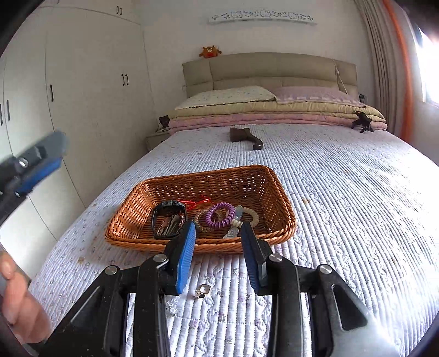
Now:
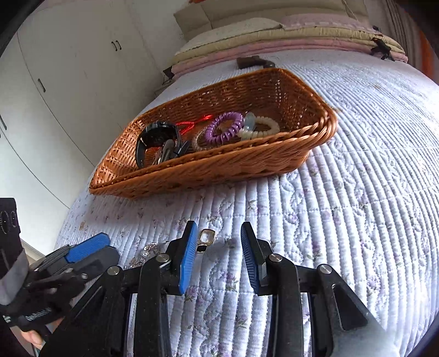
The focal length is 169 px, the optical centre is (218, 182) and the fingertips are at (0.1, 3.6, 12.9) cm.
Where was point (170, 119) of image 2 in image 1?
[174, 191]
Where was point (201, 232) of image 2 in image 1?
[200, 285]
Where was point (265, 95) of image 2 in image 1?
[252, 186]
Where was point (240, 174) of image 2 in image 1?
[229, 251]
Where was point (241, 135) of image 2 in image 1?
[232, 223]
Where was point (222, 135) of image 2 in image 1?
[219, 222]
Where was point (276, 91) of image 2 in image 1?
[261, 185]
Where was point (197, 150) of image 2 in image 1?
[200, 230]
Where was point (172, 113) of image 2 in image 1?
[176, 185]
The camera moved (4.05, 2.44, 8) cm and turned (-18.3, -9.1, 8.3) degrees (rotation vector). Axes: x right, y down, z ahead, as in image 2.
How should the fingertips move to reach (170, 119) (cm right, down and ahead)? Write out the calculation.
In image 1: (174, 191)
Lens distortion: too large to triangulate
Estimated depth: about 27.4 cm
Right of the camera: about -8.5 cm
Down from the camera: about -11.1 cm
Offset = (right, down, depth) - fingertips = (-8.5, -11.1, 27.4) - (0.1, 3.6, 12.9) = (-8.6, -14.7, 14.5) cm
Would closing now pinch that exact spot? no
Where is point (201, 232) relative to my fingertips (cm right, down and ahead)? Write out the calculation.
In image 1: (200, 285)
Lens distortion: noticeable, but triangulation still works here
Without the rotation = (200, 285) rotated by (18.3, 9.1, -8.3) degrees = (237, 221)
Disparity in x = 237 - 201 = 36 px
Pixels from centre = 237 - 218 = 19 px
Depth = (focal length * move right - pixels from centre * move ahead) / disparity = (169 * 4.05 - 19 * 8) / 36 = (684.45 - 152) / 36 = 532.45 / 36 = 14.8 cm
Right of the camera = (x - centre x) * depth / focal length = (201 - 218) * 14.8 / 169 = -1.5 cm
Down from the camera = (y - centre y) * depth / focal length = (232 - 182) * 14.8 / 169 = 4.4 cm
Offset = (right, down, depth) - fingertips = (-1.5, 4.4, 14.8) - (0.1, 3.6, 12.9) = (-1.6, 0.8, 1.9) cm
Would closing now pinch that exact spot? no
